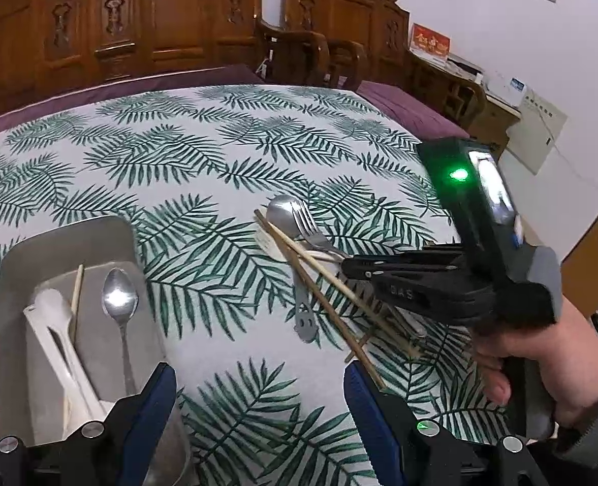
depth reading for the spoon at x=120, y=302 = 8.0 inches
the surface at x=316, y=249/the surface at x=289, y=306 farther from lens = the surface at x=316, y=249
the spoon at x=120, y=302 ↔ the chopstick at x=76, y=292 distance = 2.1 inches
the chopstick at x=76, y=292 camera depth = 8.4 inches
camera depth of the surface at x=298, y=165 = 16.6 inches
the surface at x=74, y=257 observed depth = 8.7 inches
